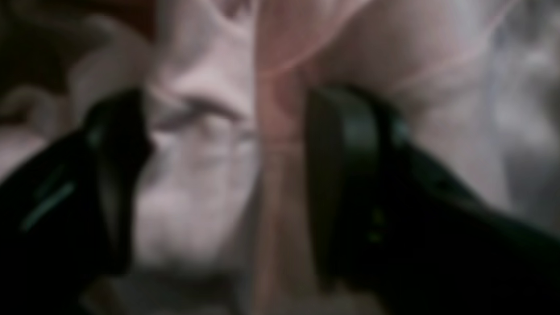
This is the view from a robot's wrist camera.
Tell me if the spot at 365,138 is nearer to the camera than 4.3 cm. no
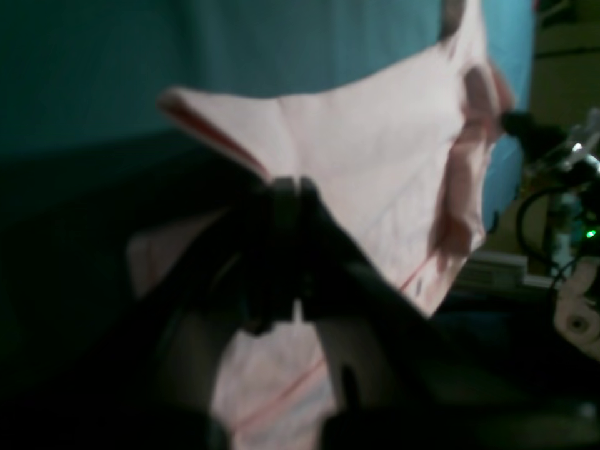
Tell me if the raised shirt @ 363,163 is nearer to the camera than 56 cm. yes
